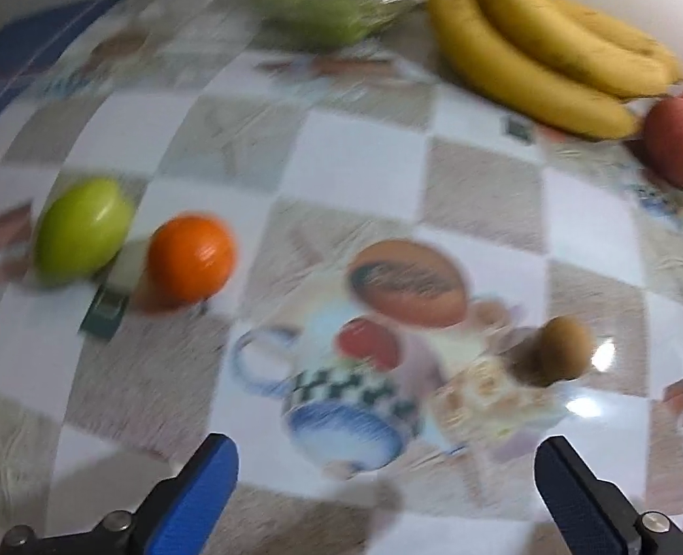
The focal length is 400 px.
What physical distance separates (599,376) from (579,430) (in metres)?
0.029

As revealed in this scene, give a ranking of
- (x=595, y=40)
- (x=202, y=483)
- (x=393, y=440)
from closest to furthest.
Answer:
1. (x=202, y=483)
2. (x=393, y=440)
3. (x=595, y=40)

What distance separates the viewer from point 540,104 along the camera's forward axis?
8.49 inches

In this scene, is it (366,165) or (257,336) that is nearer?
(257,336)

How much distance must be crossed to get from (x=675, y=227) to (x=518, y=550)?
23.1 centimetres

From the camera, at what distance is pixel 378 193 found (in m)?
0.187

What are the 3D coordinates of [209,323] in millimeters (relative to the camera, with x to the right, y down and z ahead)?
(-54, 18, 156)

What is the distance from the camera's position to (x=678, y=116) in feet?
0.637

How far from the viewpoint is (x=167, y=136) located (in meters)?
0.196

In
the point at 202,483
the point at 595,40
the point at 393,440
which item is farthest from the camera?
the point at 595,40

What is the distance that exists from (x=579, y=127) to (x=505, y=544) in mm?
246

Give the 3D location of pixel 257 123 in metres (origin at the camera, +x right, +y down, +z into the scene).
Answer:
(-0.046, -0.084, 0.203)

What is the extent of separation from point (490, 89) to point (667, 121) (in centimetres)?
13.7

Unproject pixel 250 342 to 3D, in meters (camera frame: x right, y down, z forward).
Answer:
(-0.036, 0.025, 0.154)

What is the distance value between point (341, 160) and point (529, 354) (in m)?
0.128

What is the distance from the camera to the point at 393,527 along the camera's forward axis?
0.125 metres

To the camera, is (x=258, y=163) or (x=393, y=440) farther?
(x=258, y=163)

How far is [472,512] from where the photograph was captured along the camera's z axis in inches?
5.05

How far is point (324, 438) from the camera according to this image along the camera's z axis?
139 mm

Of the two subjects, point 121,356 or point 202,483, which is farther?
point 121,356

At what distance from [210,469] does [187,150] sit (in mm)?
160

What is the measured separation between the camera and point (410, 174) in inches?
7.63

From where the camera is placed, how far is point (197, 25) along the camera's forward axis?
0.848 ft
